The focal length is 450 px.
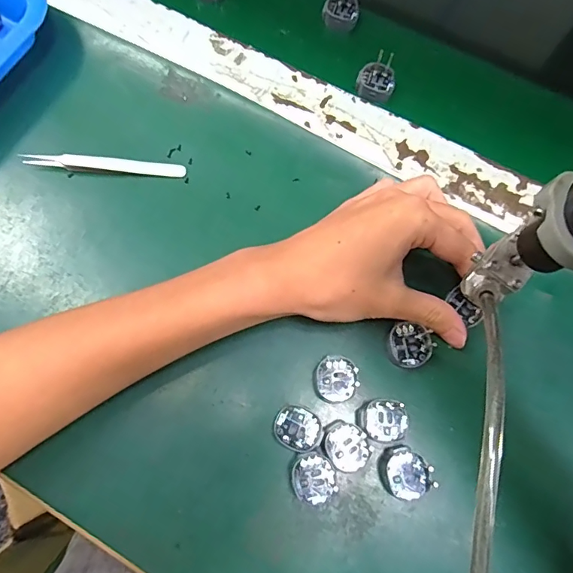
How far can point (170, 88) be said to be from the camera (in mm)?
333

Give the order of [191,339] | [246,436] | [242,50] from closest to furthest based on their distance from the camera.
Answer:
[191,339]
[246,436]
[242,50]

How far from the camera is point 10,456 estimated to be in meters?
0.237

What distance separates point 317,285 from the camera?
24.6 centimetres

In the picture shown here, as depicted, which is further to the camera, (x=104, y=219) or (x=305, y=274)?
(x=104, y=219)

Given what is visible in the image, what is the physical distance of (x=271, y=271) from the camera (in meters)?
0.246

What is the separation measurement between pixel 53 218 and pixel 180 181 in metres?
0.090

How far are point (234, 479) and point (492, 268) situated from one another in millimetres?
183

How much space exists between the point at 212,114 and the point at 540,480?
32.0 cm

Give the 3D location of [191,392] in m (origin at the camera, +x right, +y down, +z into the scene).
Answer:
(-0.059, 0.065, 0.276)

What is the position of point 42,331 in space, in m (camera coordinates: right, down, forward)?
(-0.130, 0.024, 0.235)

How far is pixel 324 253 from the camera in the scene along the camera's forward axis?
0.809 feet

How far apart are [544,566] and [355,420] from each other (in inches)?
5.13

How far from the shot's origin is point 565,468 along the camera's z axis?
0.879 ft

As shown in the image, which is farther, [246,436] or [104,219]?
[104,219]

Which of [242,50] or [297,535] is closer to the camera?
[297,535]

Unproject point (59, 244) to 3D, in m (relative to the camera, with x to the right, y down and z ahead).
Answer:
(-0.154, -0.029, 0.300)

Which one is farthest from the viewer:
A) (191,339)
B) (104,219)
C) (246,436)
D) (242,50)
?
(242,50)

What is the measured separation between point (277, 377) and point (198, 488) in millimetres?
79

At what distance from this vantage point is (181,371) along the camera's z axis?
0.279 meters

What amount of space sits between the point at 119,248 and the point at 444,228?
0.209 meters

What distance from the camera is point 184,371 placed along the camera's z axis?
279 mm

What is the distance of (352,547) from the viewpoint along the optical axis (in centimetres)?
25.6
